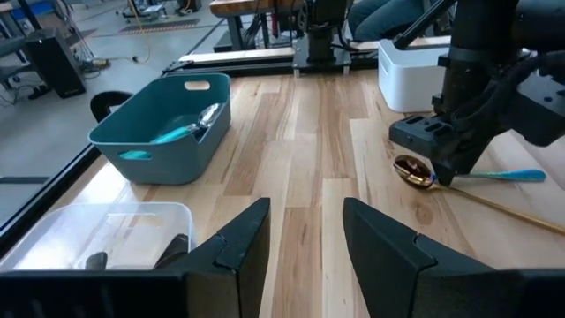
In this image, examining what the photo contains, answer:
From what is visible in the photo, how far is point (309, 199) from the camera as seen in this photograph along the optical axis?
346 millimetres

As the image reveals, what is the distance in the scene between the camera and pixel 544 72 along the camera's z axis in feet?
0.707

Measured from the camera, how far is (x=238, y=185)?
37.8 centimetres

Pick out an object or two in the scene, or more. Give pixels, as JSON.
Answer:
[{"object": "teal bin", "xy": [163, 128]}, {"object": "clear bin", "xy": [107, 230]}]

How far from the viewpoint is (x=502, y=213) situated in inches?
11.73

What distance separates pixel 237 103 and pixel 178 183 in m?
0.235

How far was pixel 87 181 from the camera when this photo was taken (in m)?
0.420

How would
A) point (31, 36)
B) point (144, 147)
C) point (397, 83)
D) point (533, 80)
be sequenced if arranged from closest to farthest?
point (533, 80) → point (144, 147) → point (397, 83) → point (31, 36)

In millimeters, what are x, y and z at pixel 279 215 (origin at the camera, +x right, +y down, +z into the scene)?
(-6, 63, 330)

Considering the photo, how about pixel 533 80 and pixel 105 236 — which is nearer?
pixel 533 80

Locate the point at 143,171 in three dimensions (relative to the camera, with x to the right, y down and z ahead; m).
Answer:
(-0.182, 0.013, 0.368)

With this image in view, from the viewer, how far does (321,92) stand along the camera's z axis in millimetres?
561

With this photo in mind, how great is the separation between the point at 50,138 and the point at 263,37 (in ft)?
6.496

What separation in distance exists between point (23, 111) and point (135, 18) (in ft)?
9.644

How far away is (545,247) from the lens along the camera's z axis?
264mm

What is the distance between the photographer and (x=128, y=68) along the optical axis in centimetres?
341.7

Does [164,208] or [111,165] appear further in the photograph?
[111,165]

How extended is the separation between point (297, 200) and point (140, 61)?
3931mm
